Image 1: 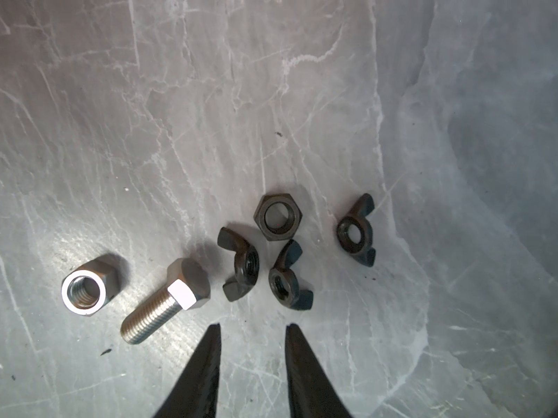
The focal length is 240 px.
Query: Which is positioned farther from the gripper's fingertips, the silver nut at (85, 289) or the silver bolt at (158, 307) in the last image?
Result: the silver nut
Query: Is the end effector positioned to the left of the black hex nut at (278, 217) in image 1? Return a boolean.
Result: true
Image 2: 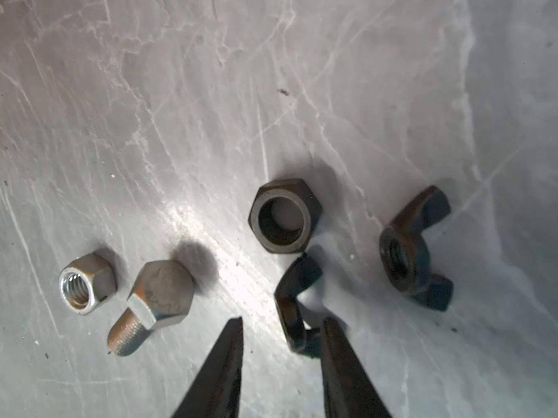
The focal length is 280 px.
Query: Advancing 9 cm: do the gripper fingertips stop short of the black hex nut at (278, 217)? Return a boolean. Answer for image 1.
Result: false
